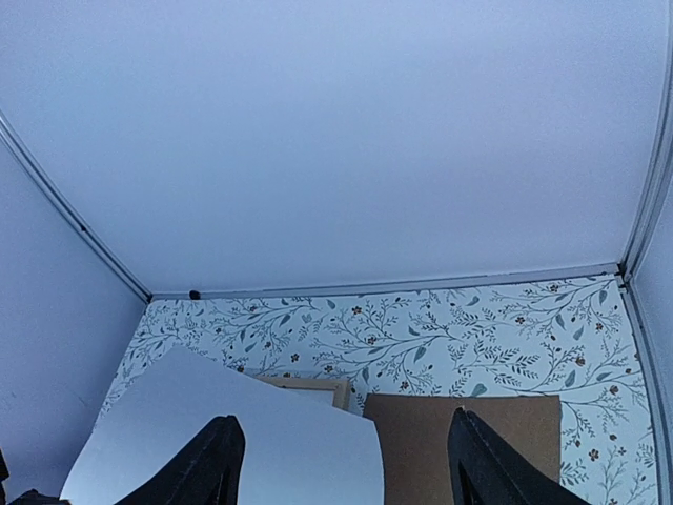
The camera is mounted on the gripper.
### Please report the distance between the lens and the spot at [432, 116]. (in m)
0.434 m

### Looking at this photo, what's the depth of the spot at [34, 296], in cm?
61.6 cm

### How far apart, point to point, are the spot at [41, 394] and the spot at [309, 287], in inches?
27.5 in

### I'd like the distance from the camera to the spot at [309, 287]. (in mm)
749 mm

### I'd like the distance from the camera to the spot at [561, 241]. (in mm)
536 mm

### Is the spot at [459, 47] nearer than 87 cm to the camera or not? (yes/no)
Yes

